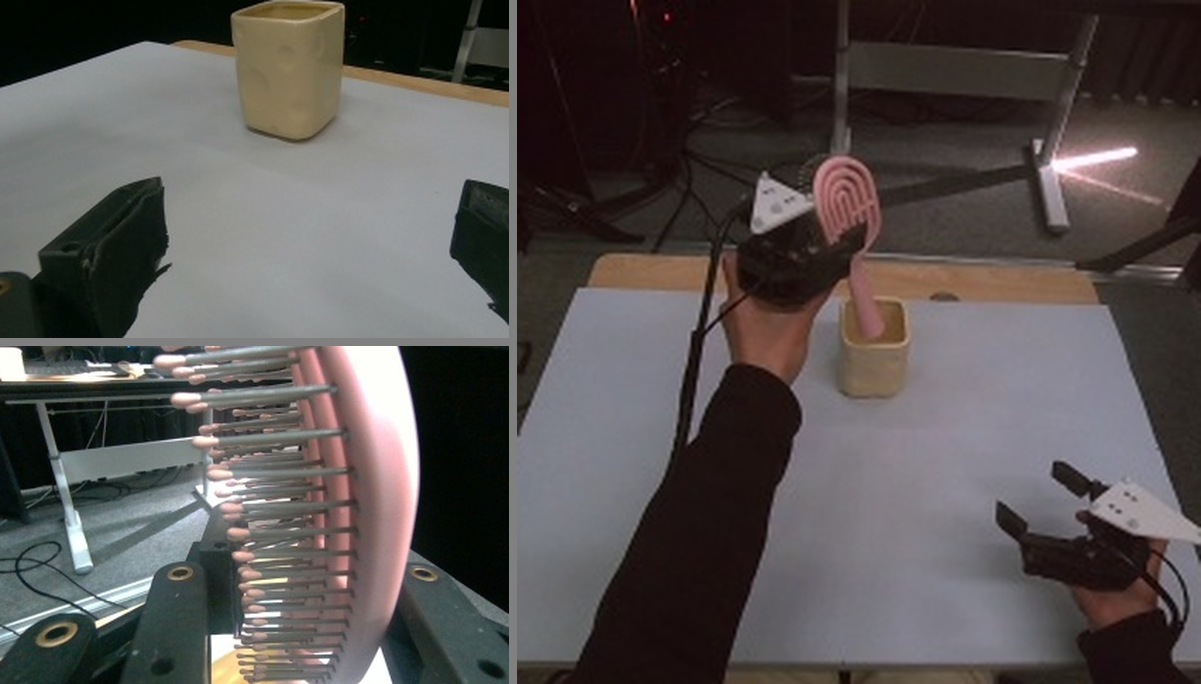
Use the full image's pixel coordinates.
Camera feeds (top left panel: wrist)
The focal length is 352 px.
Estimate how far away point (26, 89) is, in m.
0.503
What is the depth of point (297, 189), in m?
0.281
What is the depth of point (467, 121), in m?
0.352
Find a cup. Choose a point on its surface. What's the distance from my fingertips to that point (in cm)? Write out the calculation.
Where the fingertips would meet: at (301, 198), depth ≈ 11.2 cm
Cup: at (289, 66), depth ≈ 28.8 cm
Forward = object depth − fingertip depth = 28.8 − 11.2 = 17.6 cm
Right of the fingertips ≈ 0.4 cm
Down from the fingertips ≈ -9.8 cm
Straight-line distance = √(forward² + right² + down²) = √(17.6² + 0.4² + (-9.8)²) = 20.1 cm
